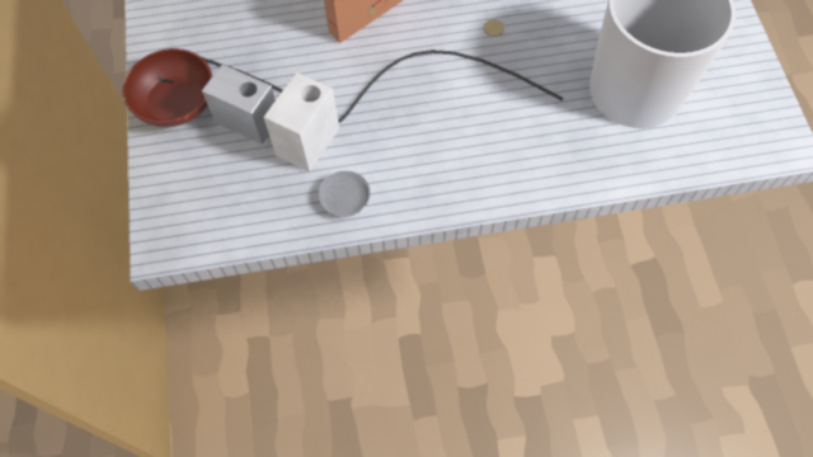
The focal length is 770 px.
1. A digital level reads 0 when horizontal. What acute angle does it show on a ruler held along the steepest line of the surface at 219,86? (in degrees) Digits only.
0
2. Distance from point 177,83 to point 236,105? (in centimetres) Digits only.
12.2
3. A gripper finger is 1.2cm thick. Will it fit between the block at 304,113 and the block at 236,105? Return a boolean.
True
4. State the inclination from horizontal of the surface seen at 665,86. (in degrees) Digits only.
87
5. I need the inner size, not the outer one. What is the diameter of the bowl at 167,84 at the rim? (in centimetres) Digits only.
9.3
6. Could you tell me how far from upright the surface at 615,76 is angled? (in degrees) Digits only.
3
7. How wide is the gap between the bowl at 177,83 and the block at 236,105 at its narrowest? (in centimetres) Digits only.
0.6
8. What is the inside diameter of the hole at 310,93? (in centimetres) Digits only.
2.2
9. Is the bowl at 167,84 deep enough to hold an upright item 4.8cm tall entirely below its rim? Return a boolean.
False
